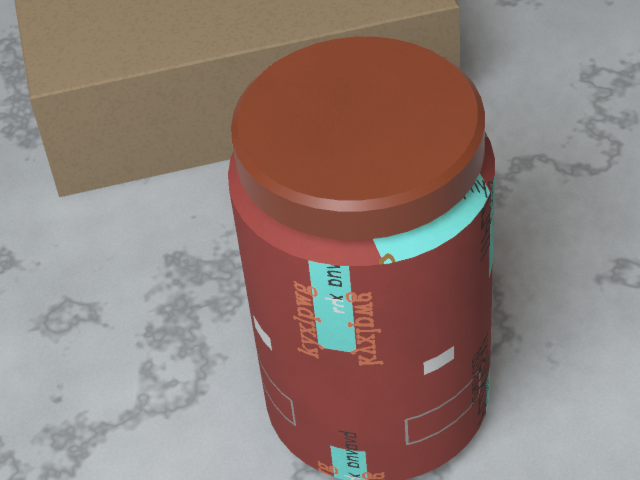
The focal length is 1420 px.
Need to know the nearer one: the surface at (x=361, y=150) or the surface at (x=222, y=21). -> The surface at (x=361, y=150).
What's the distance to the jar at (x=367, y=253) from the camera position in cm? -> 37.8cm.
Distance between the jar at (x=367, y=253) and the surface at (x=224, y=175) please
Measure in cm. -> 19.5cm.
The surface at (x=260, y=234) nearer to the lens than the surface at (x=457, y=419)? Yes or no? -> Yes.
